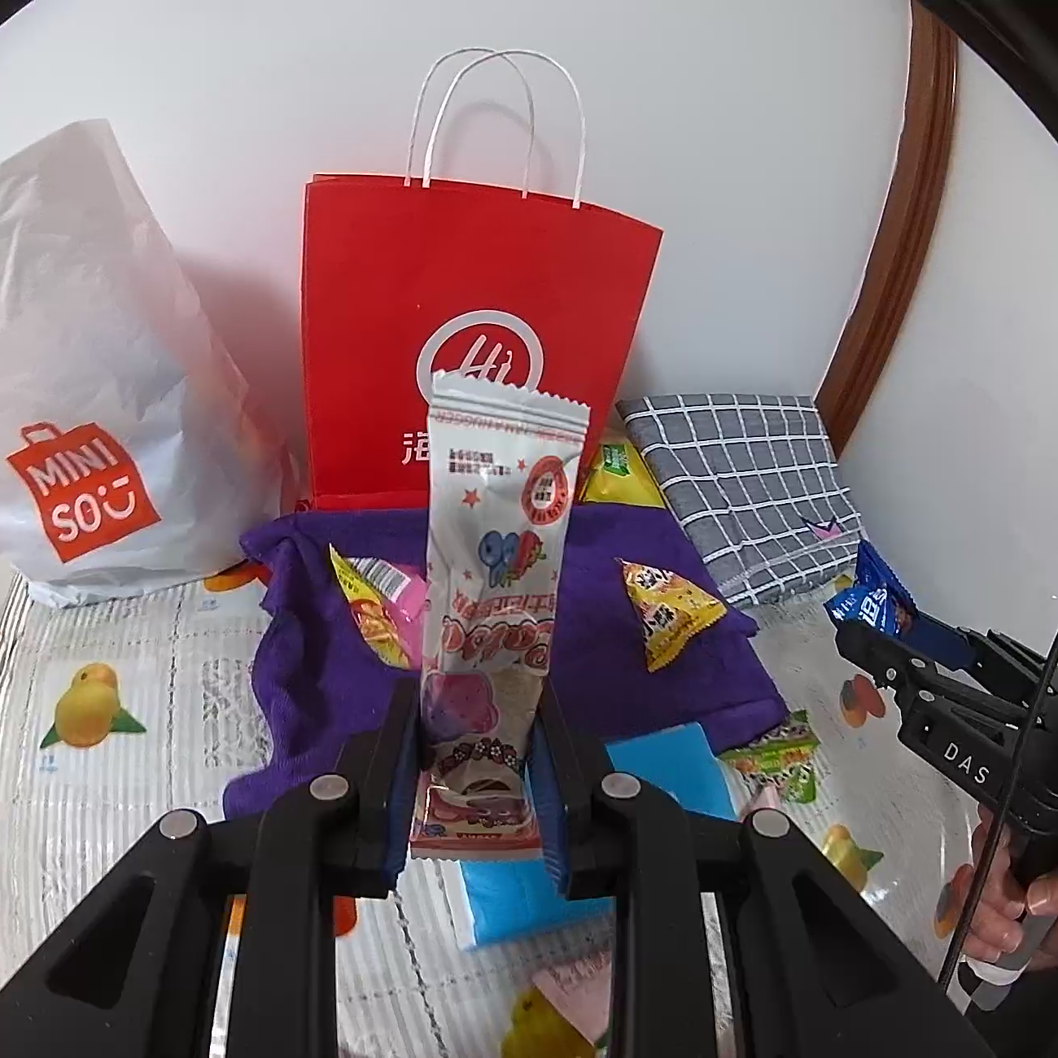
> Tell me if the tall white candy packet would slide into a 4 cm opening without touching the sides. Write 1 for yes and 0 for no.
1
> Estimate depth: the purple towel.
about 29.8 cm
> Depth to the white Miniso bag, please.
about 18.9 cm
